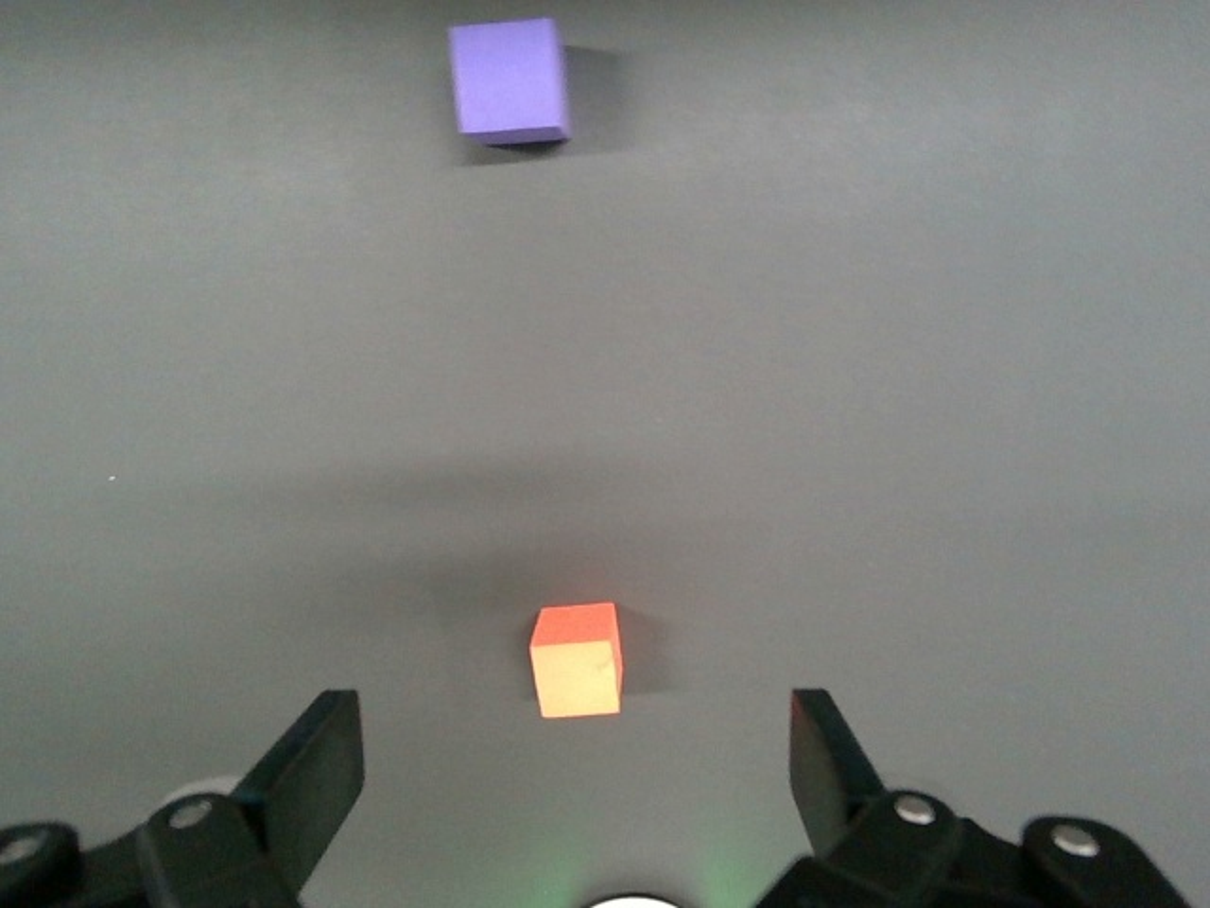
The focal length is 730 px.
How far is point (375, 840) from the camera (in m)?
0.68
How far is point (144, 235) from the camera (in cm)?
53.6
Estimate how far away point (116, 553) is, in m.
0.61
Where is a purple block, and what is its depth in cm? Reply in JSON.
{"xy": [511, 86], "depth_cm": 43.9}
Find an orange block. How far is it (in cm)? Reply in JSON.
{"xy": [573, 644], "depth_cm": 54.3}
